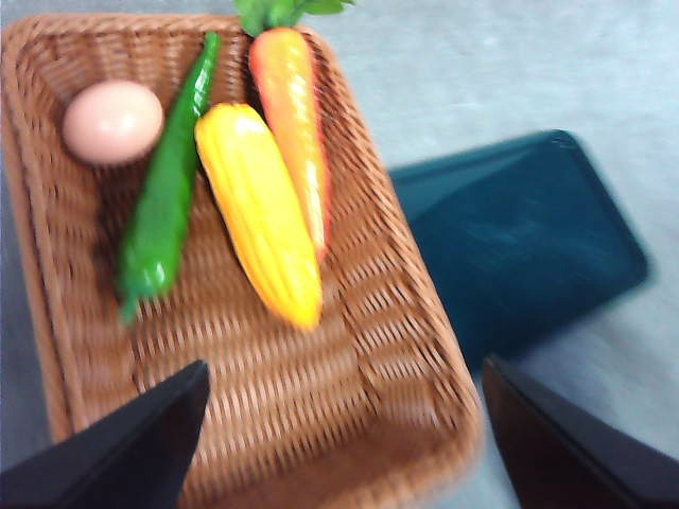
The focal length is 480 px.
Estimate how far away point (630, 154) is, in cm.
50.3
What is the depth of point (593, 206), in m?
0.448
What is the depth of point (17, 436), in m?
0.246
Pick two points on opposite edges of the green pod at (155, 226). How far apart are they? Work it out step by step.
True size ~ 15.6 cm
Edge pixels: (137, 315), (188, 72)
Apparent size = sqrt((188 - 137)**2 + (315 - 72)**2) = 248 px
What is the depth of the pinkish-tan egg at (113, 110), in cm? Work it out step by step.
True size ~ 4.8 cm
Edge pixels: (113, 81), (113, 165)
Apparent size = 165 - 81 = 84 px
Depth = focal length * true size / apparent size = 480 * 4.8 / 84 = 27.4 cm
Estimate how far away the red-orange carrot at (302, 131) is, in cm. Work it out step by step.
True size ~ 11.8 cm
Edge pixels: (271, 29), (328, 212)
Apparent size = sqrt((328 - 271)**2 + (212 - 29)**2) = 192 px
Depth = focal length * true size / apparent size = 480 * 11.8 / 192 = 29.5 cm
